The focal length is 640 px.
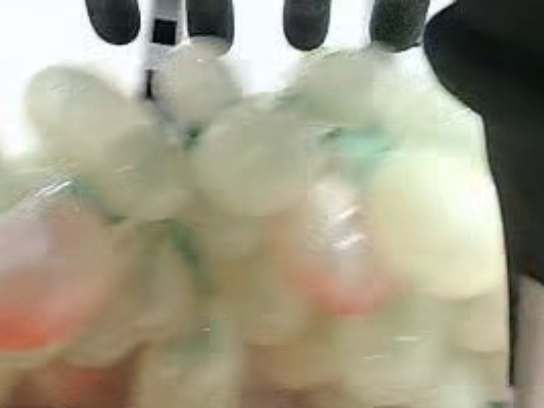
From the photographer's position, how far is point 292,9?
0.514ft

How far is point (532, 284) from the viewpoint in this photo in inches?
2.50

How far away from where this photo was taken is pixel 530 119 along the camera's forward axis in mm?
53

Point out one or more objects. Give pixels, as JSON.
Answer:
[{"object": "grapes", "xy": [121, 262]}]

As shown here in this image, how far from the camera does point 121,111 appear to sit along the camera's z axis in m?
0.121
